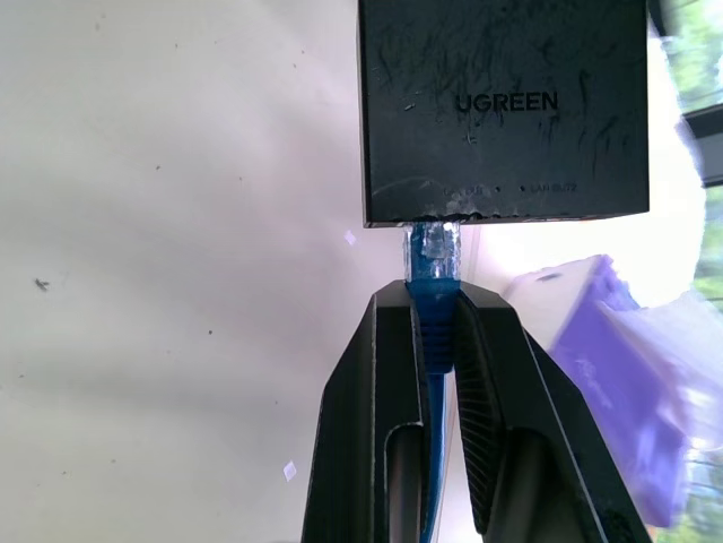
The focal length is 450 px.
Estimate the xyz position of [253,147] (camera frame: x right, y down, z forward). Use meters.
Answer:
(-0.039, -0.047, 0.169)

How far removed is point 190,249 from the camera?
0.146 metres

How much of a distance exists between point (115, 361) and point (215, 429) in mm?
38

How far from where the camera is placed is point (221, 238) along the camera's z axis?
15.5 centimetres

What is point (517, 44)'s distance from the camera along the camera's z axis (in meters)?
0.080

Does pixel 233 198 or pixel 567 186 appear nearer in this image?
pixel 567 186

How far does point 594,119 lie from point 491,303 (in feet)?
0.129

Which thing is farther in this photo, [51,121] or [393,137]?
[51,121]

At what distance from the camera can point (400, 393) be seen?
0.063 meters

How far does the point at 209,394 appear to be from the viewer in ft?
0.467

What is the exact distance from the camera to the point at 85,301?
4.74 inches

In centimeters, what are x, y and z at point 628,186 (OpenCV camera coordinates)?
(5.1, -1.6, 8.2)

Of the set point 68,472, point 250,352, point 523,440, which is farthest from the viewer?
point 250,352

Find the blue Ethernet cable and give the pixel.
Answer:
[435,329]

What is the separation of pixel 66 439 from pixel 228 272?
67 millimetres

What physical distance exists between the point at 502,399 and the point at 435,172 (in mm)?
41

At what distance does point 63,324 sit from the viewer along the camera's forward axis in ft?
0.380

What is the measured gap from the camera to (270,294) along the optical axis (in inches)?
6.48
